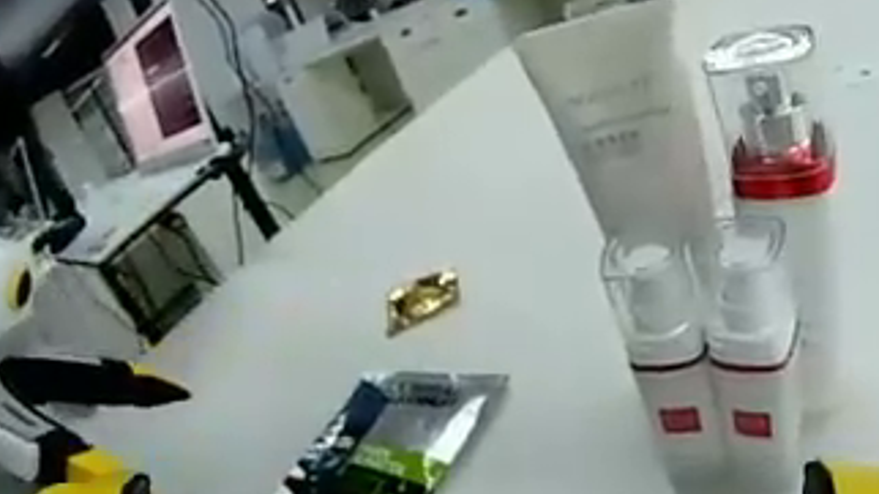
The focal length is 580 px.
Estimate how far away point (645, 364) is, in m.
0.189
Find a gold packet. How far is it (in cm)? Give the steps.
Location: (419, 301)
Edge pixels: (389, 314), (456, 284)
Size in the image = √((456 - 389)² + (314 - 284)²) = 73 px
Real size ≈ 6.1 cm
Depth = focal length · real size / size in the image = 580 · 6.1 / 73 = 48.5 cm
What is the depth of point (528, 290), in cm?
41.4
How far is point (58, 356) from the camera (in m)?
0.281
